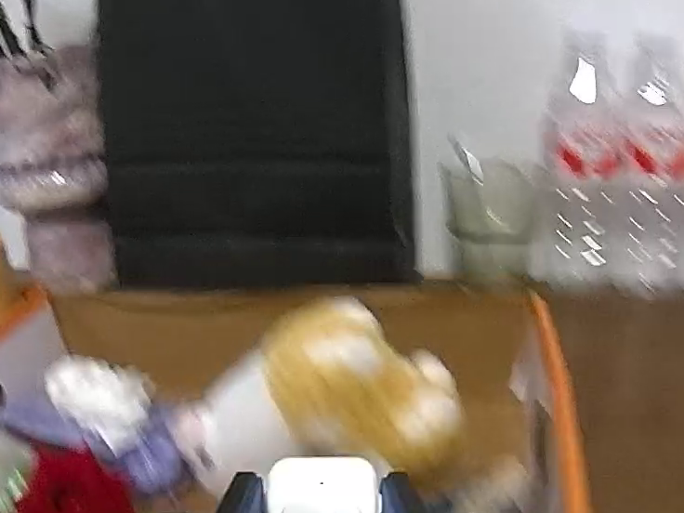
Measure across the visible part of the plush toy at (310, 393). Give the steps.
Physical span ≈ 12.3 cm
Edges: (207, 396), (457, 391)
Span in pixels = sqrt((457 - 207)^2 + (396 - 391)^2) = 250 px
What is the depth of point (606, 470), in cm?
35.4
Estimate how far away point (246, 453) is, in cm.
32.3
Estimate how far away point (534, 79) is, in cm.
55.6
